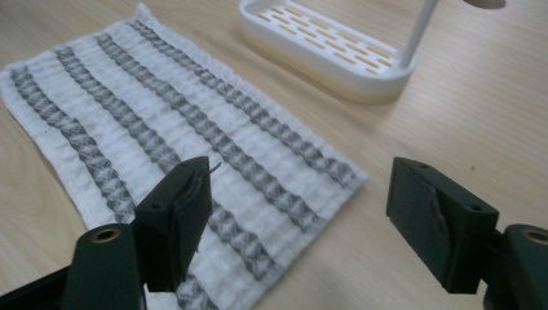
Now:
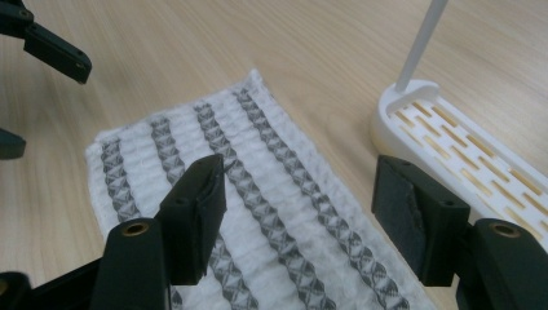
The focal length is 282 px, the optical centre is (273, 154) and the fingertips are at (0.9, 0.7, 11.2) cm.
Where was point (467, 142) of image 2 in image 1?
[309, 24]
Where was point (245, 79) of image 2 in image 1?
[134, 13]
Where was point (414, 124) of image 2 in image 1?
[271, 19]
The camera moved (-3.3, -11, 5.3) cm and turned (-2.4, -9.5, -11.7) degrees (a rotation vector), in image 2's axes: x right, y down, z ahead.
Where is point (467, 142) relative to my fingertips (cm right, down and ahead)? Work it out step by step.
In image 1: (309, 24)
Lens distortion: small
Corrected for the turn = (309, 24) rotated by (2.4, 9.5, 11.7) degrees = (388, 19)
Disparity in y = 19 - 142 = -123 px
Pixels from centre = 19 - 154 = -135 px
Depth = (focal length * move down - pixels from centre * move ahead) / disparity = (282 * (-11) - (-135) * 5.3) / (-123) = (-3102 - (-715.5)) / (-123) = -2386.5 / (-123) = 19.4 cm
Right of the camera = (x - centre x) * depth / focal length = (467 - 273) * 19.4 / 282 = 13.3 cm
Down from the camera = (y - centre y) * depth / focal length = (142 - 154) * 19.4 / 282 = -0.8 cm
Offset = (right, down, depth) - fingertips = (13.3, -0.8, 19.4) - (0.9, 0.7, 11.2) = (12.4, -1.5, 8.2) cm
Between the fingers? no
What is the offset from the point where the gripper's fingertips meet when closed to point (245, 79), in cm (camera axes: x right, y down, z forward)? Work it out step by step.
In image 1: (134, 13)
Lens distortion: small
Corrected for the turn = (134, 13) rotated by (2.4, 9.5, 11.7) degrees = (216, -14)
Disparity in y = -14 - 79 = -93 px
Pixels from centre = -14 - 154 = -168 px
Depth = (focal length * move down - pixels from centre * move ahead) / disparity = (282 * (-11) - (-168) * 5.3) / (-93) = (-3102 - (-890.4)) / (-93) = -2211.6 / (-93) = 23.8 cm
Right of the camera = (x - centre x) * depth / focal length = (245 - 273) * 23.8 / 282 = -2.4 cm
Down from the camera = (y - centre y) * depth / focal length = (79 - 154) * 23.8 / 282 = -6.3 cm
Offset = (right, down, depth) - fingertips = (-2.4, -6.3, 23.8) - (0.9, 0.7, 11.2) = (-3.3, -7.0, 12.6) cm
Between the fingers? no
